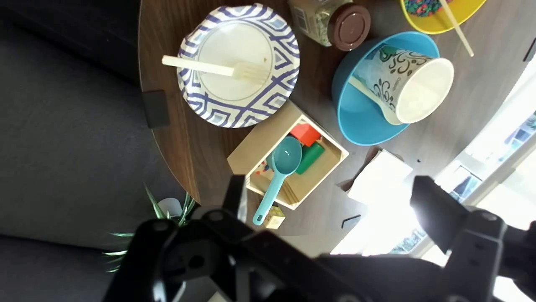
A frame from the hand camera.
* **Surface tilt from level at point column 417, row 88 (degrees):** 1°
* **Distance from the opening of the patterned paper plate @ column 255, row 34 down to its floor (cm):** 3.6 centimetres
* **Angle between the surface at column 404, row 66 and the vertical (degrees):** 5°
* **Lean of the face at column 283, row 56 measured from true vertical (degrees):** 26°
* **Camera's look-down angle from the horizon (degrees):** 47°
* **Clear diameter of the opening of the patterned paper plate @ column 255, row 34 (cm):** 13.4 centimetres
